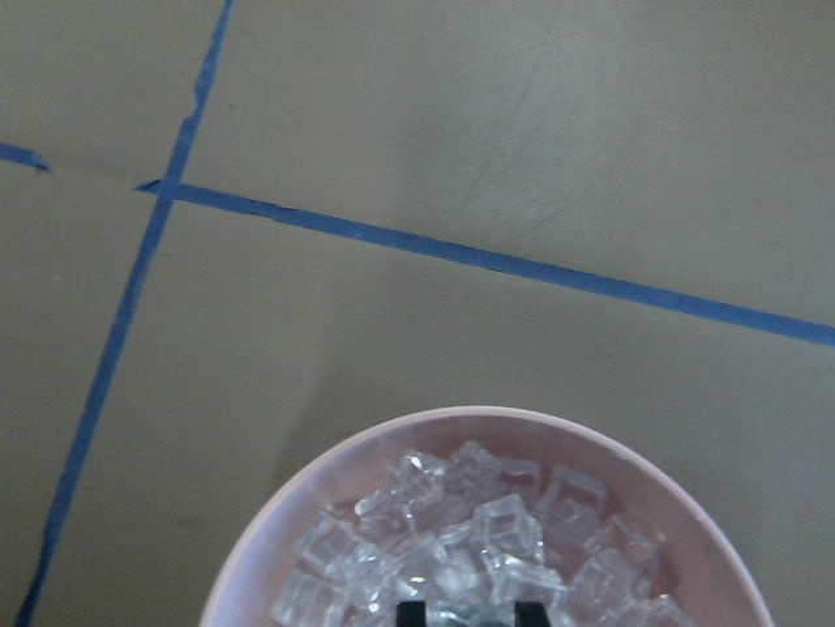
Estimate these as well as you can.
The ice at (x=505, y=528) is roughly 29 mm across.
